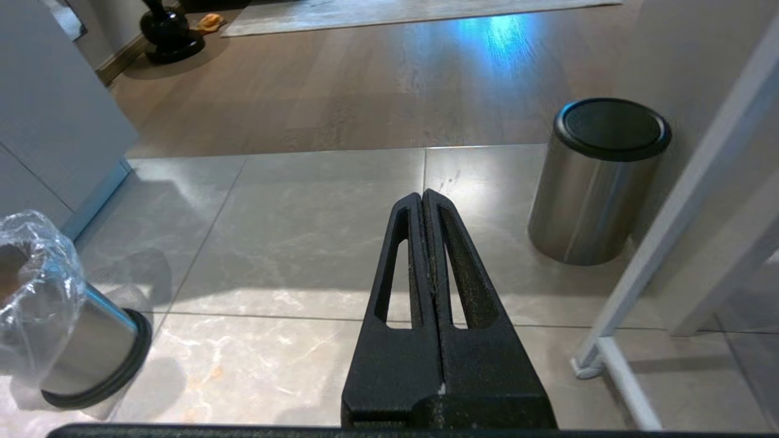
Hey, how wide's the trash bin at column 610, row 140? No need to be exact.

8 in

How long do you think the trash bin at column 610, row 140 is? No need to be exact.

14 in

